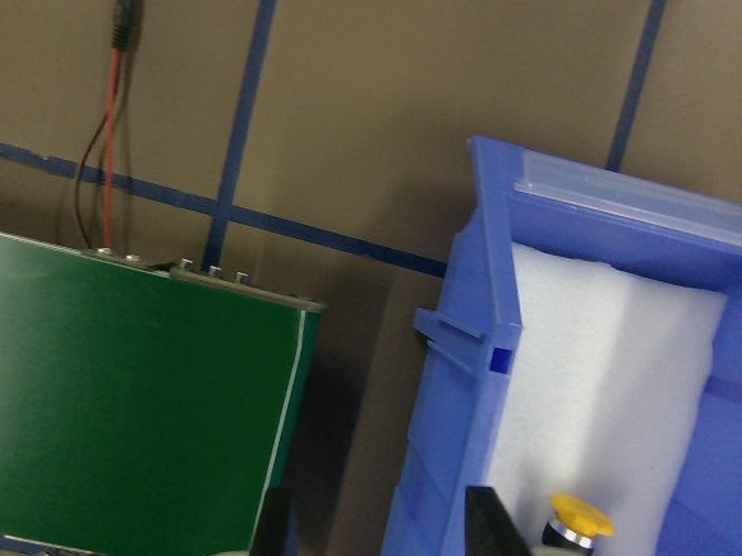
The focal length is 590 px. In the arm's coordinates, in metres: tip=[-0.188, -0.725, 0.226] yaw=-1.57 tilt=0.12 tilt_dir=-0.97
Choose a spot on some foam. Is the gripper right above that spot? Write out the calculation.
Foam: at (612, 367)
Where the gripper would land: (321, 382)
Error right in the picture ≈ 0.180 m
Error up in the picture ≈ 0.007 m
Picture right, in the arm's axes = (cos(yaw), sin(yaw)) = (cos(-1.57), sin(-1.57)) = (0.001, -1.000)
Picture up, in the arm's axes = (-sin(yaw), cos(yaw)) = (1.000, 0.001)
Move = error right × picture right + error up × picture up = 0.180 × (0.001, -1.000) + 0.007 × (1.000, 0.001) = (0.007, -0.180) m
New position = tip + move = (-0.188, -0.725) + (0.007, -0.180) = (-0.181, -0.905) m
Length of the move = √(0.007² + (-0.180)²) = 0.180 m
Lined up (within 0.02 m)? 0.180 ≥ 0.02, so no
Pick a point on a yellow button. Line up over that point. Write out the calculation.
Yellow button: at (579, 517)
Where the gripper would land: (321, 382)
Error right in the picture ≈ 0.146 m
Error up in the picture ≈ -0.077 m
Picture right, in the arm's axes = (cos(yaw), sin(yaw)) = (cos(-1.57), sin(-1.57)) = (0.001, -1.000)
Picture up, in the arm's axes = (-sin(yaw), cos(yaw)) = (1.000, 0.001)
Move = error right × picture right + error up × picture up = 0.146 × (0.001, -1.000) + (-0.077) × (1.000, 0.001) = (-0.077, -0.146) m
New position = tip + move = (-0.188, -0.725) + (-0.077, -0.146) = (-0.265, -0.871) m
Length of the move = √((-0.077)² + (-0.146)²) = 0.165 m
Lined up already (within 0.02 m)? 0.165 ≥ 0.02, so no
